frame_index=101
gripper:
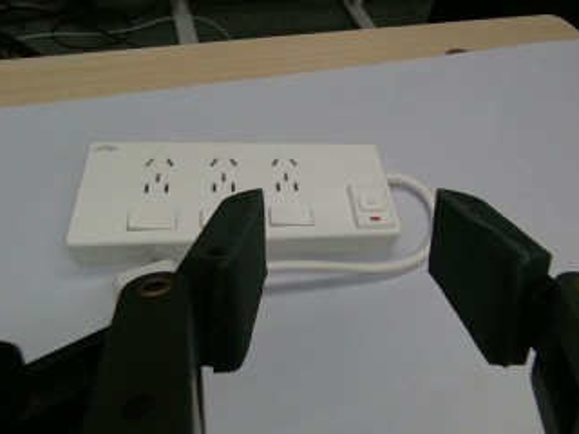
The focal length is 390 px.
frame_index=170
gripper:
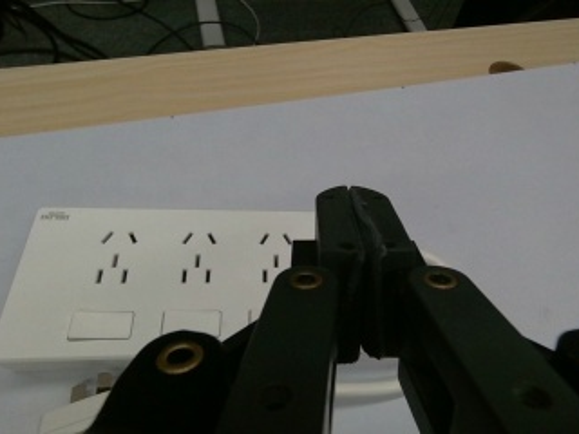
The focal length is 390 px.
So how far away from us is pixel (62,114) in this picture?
33.1 centimetres
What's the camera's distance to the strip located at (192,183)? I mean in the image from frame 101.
27.5 centimetres
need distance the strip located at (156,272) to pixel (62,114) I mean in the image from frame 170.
19.3 centimetres
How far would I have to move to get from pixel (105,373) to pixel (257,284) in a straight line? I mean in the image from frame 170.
8.6 centimetres
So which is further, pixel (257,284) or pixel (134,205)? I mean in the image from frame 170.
Pixel (134,205)
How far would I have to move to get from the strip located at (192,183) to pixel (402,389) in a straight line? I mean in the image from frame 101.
18.9 centimetres
